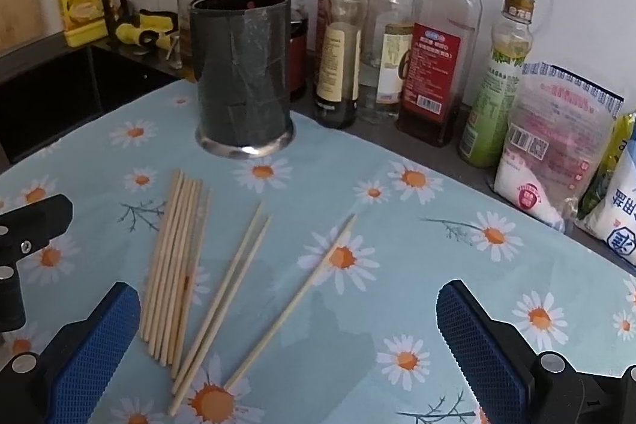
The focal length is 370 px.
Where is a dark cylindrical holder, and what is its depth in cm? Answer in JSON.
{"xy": [239, 30], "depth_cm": 32.1}
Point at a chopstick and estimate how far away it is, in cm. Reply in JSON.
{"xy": [292, 304], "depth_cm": 26.4}
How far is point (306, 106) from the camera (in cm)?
50.1
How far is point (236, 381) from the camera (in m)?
0.22
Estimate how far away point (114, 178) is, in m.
0.38
